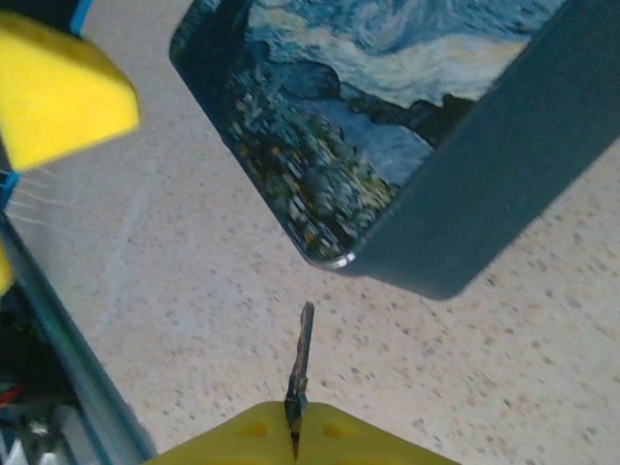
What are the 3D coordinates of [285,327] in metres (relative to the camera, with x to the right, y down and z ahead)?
(-0.013, 0.048, 0.252)

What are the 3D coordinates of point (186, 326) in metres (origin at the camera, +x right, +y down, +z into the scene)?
(-0.076, 0.058, 0.305)

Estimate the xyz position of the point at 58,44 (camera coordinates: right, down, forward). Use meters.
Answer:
(-0.087, -0.065, 0.171)

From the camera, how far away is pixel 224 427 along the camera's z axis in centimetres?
8.0

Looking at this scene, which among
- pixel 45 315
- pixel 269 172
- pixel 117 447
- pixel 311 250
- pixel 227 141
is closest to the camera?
pixel 311 250

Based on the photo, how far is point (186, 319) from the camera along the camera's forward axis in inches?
12.06

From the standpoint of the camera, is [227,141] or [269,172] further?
[227,141]

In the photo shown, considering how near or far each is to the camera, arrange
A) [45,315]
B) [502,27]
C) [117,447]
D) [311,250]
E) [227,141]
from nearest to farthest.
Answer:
[502,27] < [311,250] < [227,141] < [117,447] < [45,315]

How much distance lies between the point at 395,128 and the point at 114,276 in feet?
0.989

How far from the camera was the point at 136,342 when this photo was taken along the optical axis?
1.104 feet

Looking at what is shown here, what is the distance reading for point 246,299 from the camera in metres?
0.276

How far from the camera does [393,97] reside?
147 millimetres

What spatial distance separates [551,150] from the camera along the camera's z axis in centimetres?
15.8

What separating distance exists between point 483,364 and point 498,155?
81 mm

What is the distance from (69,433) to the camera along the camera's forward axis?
14.35 inches

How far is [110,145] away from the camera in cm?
44.8

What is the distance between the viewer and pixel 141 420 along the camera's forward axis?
1.018 feet

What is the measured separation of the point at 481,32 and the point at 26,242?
0.534m

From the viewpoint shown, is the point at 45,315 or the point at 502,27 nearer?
the point at 502,27

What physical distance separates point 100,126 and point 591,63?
0.514 ft

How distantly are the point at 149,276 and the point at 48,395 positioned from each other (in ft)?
0.464

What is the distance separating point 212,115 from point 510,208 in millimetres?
121

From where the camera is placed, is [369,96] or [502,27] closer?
[502,27]
